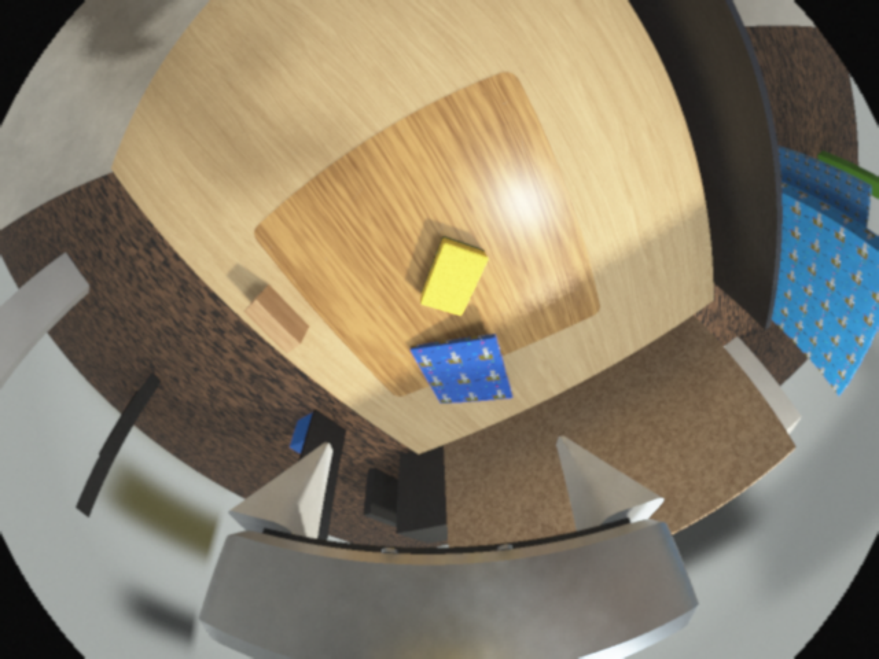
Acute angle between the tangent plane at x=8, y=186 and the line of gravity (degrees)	0
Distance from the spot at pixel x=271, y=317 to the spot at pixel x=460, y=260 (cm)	29.7
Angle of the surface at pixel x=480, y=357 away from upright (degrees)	77
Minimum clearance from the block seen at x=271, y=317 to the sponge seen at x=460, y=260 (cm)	20.3
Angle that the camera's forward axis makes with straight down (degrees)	37
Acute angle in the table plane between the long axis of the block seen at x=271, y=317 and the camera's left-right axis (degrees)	58
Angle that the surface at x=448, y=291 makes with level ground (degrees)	0
